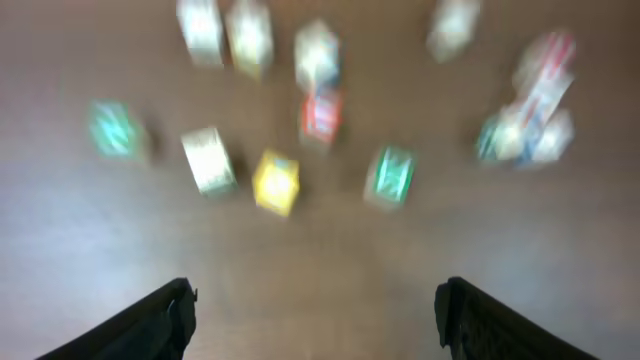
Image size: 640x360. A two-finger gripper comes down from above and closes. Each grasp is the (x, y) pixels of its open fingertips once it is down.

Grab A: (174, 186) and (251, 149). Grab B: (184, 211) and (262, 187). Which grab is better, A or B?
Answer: A

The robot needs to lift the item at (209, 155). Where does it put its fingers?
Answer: [[185, 179], [243, 159]]

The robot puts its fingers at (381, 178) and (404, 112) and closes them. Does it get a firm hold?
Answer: No

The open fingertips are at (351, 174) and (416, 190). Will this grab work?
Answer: Yes

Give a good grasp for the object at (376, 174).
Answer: [[356, 174], [411, 191]]

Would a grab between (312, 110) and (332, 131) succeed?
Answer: No

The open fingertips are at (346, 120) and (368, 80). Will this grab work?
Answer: No

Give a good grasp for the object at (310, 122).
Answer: [[290, 115], [344, 137]]

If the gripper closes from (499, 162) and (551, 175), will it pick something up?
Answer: No

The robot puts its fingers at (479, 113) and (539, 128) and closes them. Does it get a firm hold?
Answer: No

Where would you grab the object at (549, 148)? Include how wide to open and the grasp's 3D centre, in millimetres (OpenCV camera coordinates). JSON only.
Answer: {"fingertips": [[501, 92], [558, 111]], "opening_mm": 65, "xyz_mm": [220, -83, 338]}

